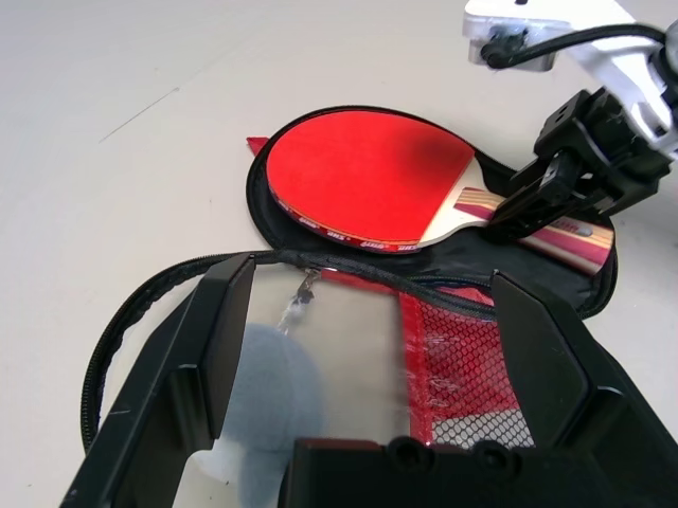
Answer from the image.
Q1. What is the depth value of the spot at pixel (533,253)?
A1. about 0.290m

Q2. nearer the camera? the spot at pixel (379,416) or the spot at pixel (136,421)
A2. the spot at pixel (136,421)

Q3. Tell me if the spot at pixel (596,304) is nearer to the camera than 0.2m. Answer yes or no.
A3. no

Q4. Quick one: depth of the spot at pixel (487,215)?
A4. about 0.288m

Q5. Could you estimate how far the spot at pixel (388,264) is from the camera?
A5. about 0.285m

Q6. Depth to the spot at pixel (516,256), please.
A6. about 0.289m

